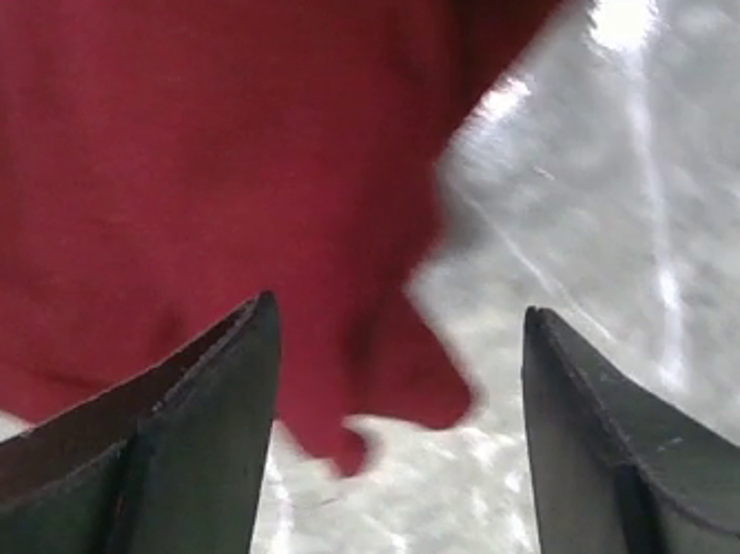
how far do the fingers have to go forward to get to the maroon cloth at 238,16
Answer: 3.2 in
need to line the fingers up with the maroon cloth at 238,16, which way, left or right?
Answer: left
